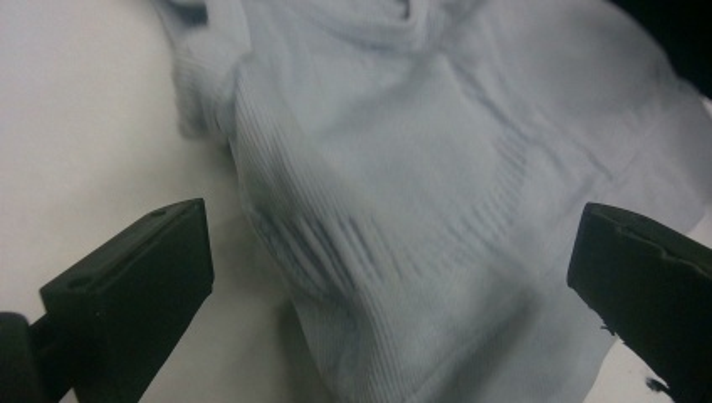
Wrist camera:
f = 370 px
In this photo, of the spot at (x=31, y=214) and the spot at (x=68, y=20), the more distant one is the spot at (x=68, y=20).
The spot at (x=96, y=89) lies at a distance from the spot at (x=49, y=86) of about 17 mm.
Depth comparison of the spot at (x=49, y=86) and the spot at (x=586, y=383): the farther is the spot at (x=49, y=86).
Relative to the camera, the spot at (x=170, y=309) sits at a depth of 69 mm.
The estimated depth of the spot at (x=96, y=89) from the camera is 157 mm.
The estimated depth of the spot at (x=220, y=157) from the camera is 153 mm.
